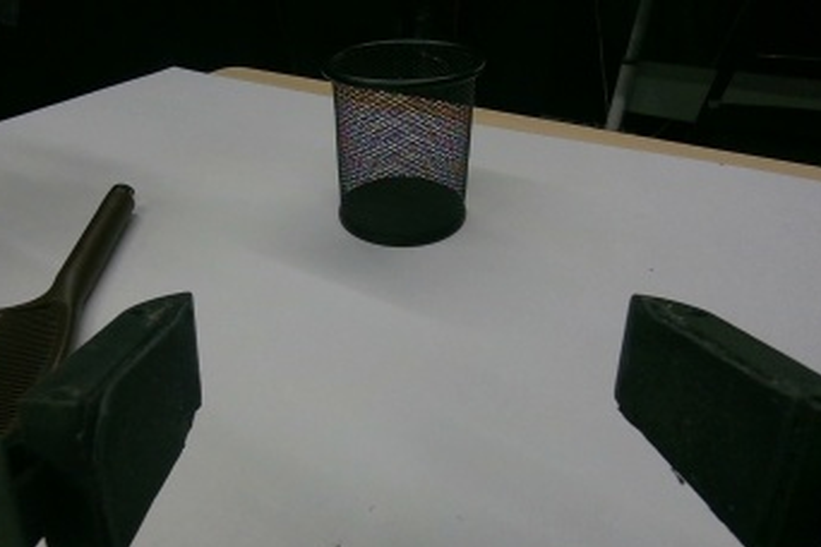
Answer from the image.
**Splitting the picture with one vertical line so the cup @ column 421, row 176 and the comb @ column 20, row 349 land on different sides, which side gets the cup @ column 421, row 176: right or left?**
right

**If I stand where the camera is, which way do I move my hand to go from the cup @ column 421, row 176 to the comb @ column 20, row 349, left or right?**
left

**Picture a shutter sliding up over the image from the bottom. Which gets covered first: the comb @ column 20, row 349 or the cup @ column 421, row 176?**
the comb

